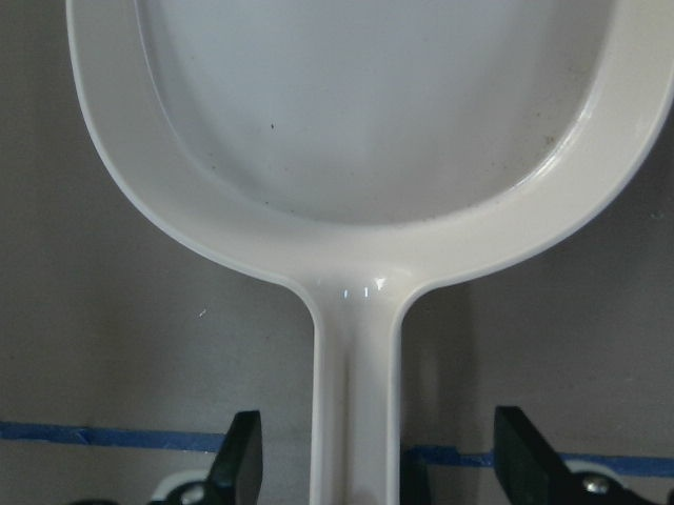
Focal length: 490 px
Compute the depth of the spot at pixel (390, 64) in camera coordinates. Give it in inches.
8.9

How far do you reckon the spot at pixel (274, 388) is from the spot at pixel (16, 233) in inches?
6.2

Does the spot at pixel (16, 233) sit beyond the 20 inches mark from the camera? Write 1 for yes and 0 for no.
0

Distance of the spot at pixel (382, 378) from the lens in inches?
7.2

